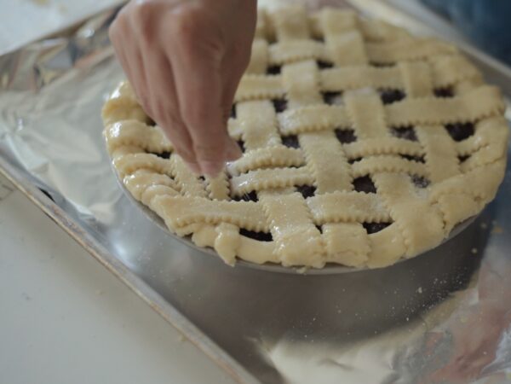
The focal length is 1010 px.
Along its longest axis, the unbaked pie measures 245 mm.
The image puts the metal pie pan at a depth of 579 mm.
